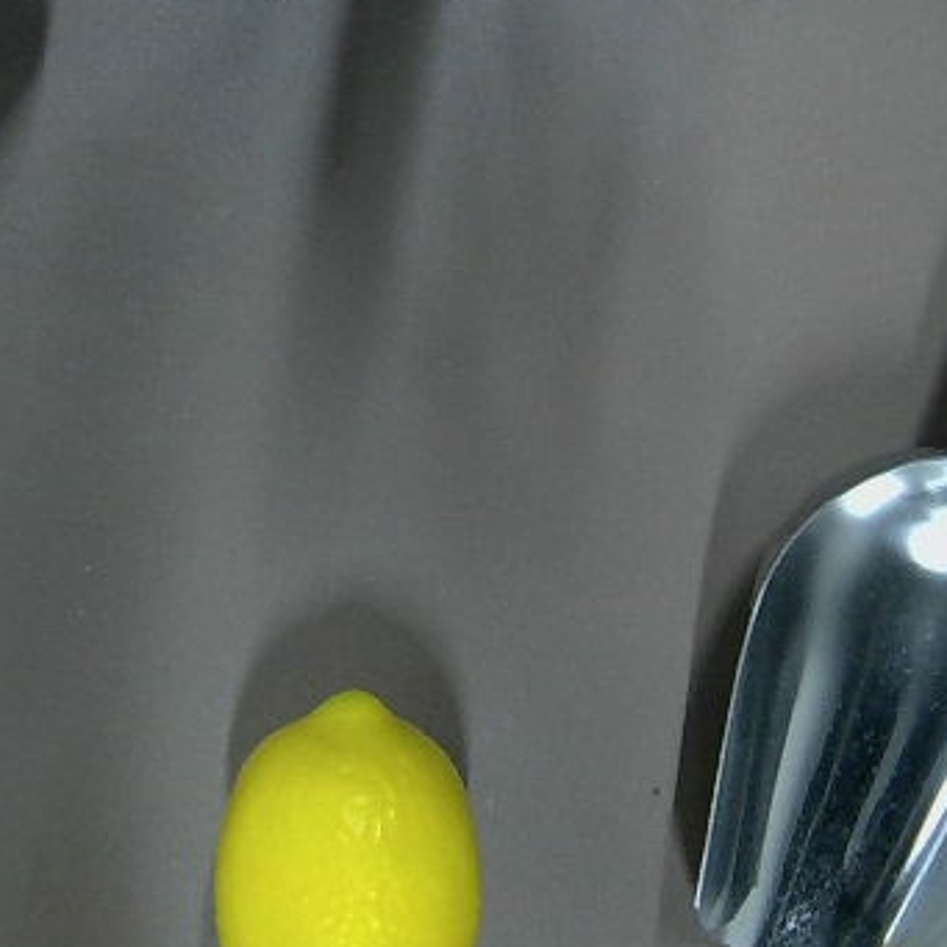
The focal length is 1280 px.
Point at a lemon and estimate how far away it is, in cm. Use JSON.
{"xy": [348, 890], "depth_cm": 28.4}
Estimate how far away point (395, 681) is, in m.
0.349
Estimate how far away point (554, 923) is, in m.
0.350
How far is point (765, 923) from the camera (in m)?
0.345
